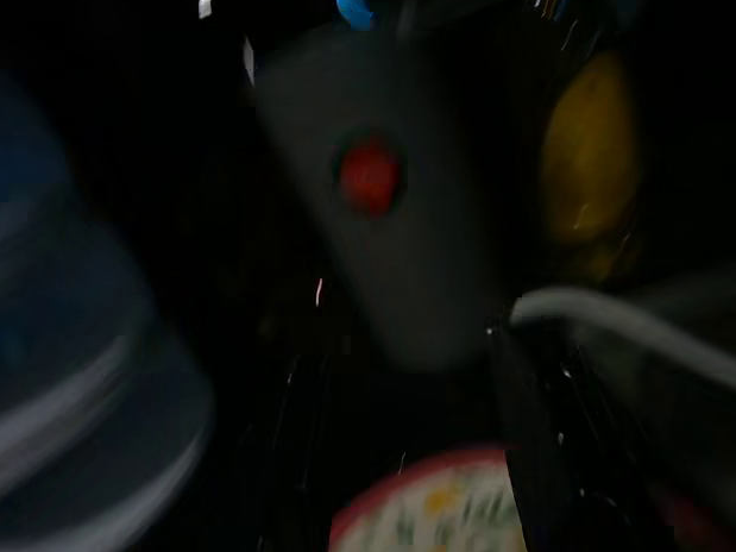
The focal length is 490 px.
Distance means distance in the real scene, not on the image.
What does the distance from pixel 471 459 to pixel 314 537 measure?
0.233m

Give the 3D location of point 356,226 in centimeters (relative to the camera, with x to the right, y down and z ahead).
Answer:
(-0.7, -3.3, 32.4)

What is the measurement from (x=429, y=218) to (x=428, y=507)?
0.553 ft

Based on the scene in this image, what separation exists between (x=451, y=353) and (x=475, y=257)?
7.9cm

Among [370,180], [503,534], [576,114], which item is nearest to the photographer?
[503,534]

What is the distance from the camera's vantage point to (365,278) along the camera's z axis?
13.92 inches

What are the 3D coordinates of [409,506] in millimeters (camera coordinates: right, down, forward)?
(23, 127, 267)

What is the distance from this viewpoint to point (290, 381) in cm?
8.2

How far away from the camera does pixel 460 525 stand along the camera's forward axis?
0.252 meters

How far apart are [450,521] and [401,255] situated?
160 millimetres

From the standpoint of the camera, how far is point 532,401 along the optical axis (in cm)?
8.0

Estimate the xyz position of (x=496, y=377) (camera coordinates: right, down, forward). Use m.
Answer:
(0.025, 0.020, 0.094)

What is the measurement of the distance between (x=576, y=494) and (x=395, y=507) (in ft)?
0.745

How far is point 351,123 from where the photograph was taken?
286mm

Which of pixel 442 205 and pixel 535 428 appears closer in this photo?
pixel 535 428

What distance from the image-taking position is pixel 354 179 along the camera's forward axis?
0.303 meters

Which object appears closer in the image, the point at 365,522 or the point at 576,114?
the point at 365,522

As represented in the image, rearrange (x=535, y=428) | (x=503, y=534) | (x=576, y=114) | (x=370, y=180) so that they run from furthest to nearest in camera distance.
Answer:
(x=576, y=114) → (x=370, y=180) → (x=503, y=534) → (x=535, y=428)

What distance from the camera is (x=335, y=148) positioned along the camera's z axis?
0.975 feet

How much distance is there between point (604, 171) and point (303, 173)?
0.236m

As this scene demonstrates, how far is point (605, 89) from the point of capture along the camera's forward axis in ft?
1.155

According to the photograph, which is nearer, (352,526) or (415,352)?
(352,526)

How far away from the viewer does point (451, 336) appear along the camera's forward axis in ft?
1.157
